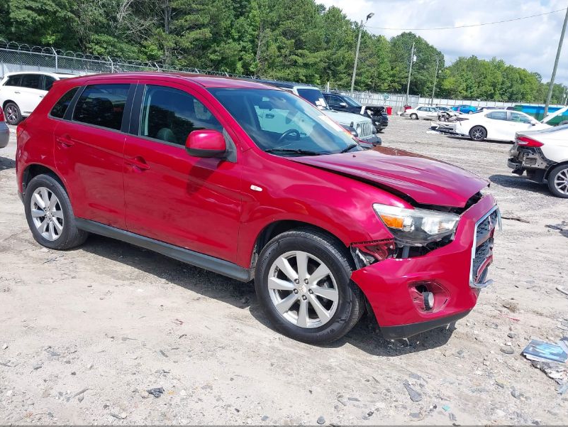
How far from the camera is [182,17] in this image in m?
52.6

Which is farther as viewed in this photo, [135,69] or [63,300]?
[135,69]

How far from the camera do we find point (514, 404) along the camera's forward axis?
314 centimetres

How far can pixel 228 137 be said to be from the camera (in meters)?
3.97

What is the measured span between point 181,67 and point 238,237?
49.0m

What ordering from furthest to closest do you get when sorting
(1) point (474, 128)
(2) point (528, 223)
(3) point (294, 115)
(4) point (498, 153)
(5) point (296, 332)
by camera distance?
(1) point (474, 128) → (4) point (498, 153) → (2) point (528, 223) → (3) point (294, 115) → (5) point (296, 332)

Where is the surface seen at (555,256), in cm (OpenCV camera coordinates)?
(335, 53, 622)

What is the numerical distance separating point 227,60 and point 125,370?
56.3 metres

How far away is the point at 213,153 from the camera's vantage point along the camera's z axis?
12.6 feet

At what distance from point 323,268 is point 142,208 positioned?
1.82m

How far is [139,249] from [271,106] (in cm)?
230

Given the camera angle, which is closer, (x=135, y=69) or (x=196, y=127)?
(x=196, y=127)

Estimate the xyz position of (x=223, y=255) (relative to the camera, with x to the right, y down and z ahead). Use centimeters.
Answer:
(-48, 33, 400)

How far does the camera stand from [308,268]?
361 centimetres

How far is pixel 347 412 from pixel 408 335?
73cm

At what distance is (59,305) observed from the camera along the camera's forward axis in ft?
13.6

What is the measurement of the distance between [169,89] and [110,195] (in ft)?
3.69

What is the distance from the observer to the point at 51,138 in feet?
16.6

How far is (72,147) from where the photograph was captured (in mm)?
4866

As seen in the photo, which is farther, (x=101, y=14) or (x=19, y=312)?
(x=101, y=14)

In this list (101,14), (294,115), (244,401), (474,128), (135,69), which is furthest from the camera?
(101,14)

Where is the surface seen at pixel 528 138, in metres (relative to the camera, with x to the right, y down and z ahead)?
(4.99, -1.53, 10.28)

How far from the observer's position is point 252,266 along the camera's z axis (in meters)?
3.89
